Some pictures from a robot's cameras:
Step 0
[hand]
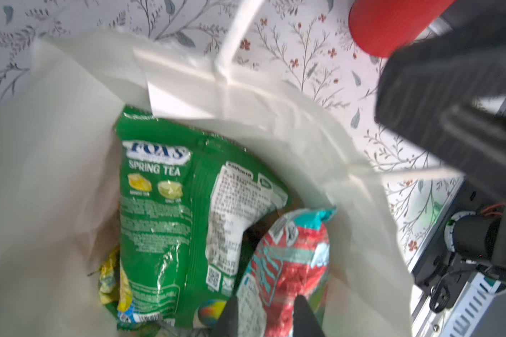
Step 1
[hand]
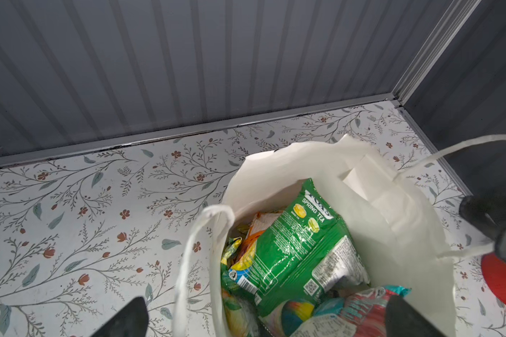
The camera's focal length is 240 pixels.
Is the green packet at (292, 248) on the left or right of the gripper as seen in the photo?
right

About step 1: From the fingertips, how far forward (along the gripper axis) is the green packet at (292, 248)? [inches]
5.6

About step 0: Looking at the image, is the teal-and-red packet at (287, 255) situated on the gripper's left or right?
right

